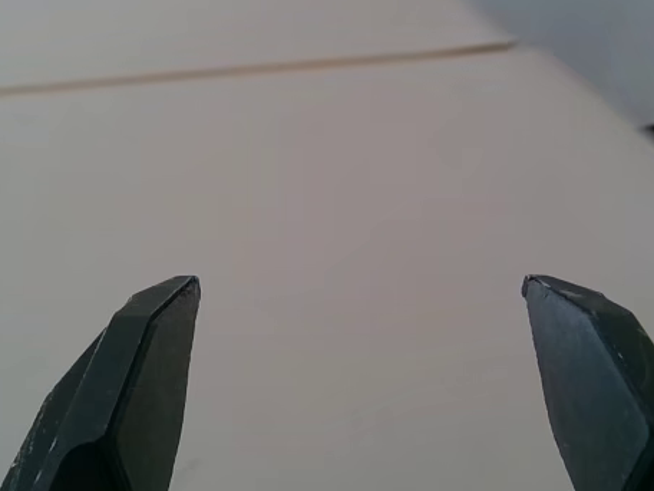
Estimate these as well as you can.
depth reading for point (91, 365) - 8.7 cm.
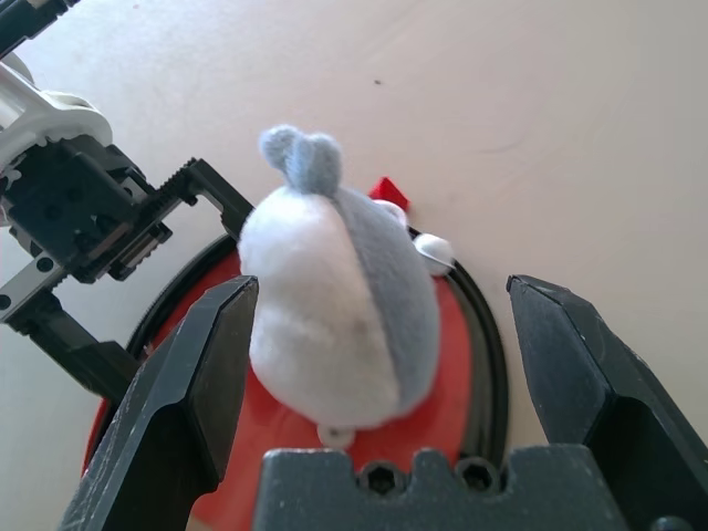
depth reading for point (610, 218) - 22.1 cm.
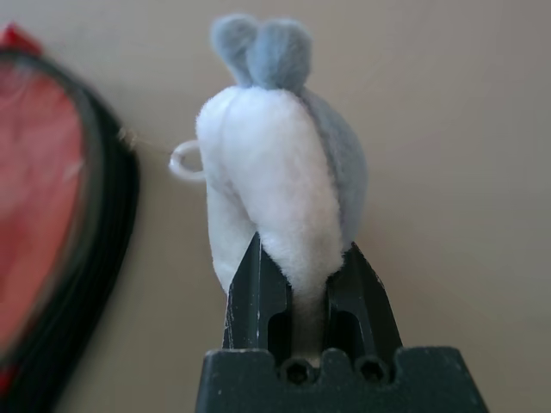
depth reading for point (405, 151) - 16.8 cm.
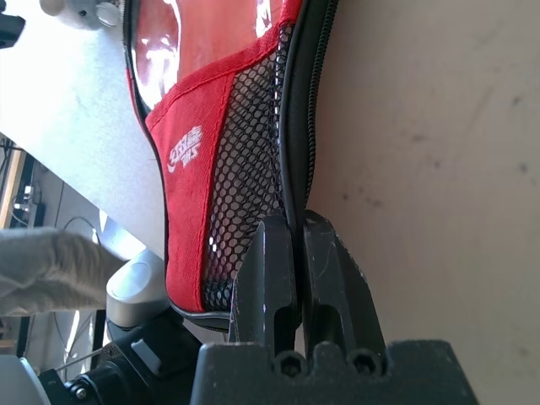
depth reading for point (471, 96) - 11.9 cm.
